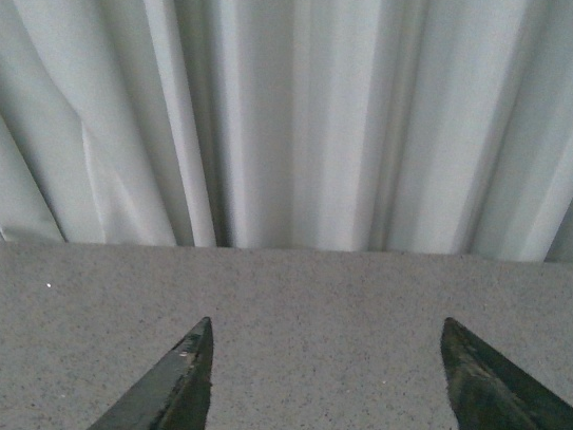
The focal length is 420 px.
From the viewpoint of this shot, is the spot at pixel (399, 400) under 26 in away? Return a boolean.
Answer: true
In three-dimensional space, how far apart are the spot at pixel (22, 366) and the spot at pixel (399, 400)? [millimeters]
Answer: ~366 mm
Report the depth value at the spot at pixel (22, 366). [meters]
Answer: ~0.404 m
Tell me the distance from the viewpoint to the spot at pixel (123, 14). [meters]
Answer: ~0.443 m
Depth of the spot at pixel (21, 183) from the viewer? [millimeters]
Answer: ~530 mm
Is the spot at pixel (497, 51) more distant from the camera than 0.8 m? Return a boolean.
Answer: false
